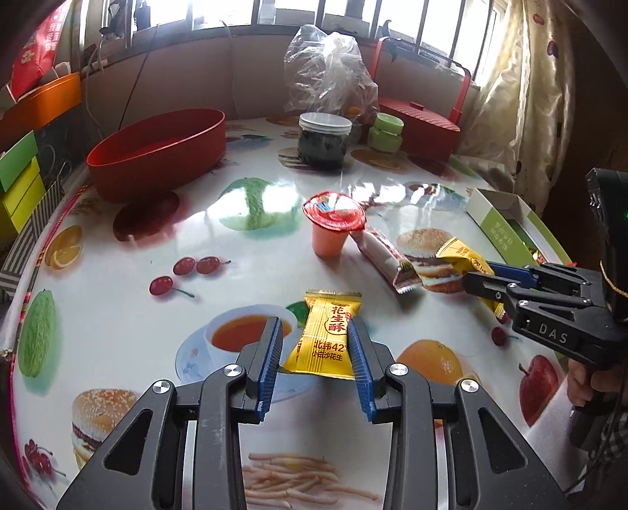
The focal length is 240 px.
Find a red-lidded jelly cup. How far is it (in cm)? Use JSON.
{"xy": [334, 215], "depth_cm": 17.2}
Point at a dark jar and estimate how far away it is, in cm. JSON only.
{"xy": [324, 133], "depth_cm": 26.9}
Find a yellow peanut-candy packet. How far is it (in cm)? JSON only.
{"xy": [321, 353], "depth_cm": 10.6}
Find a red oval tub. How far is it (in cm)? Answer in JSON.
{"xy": [160, 153], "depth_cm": 19.9}
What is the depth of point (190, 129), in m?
0.334
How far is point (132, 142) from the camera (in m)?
0.288
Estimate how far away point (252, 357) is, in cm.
8.7
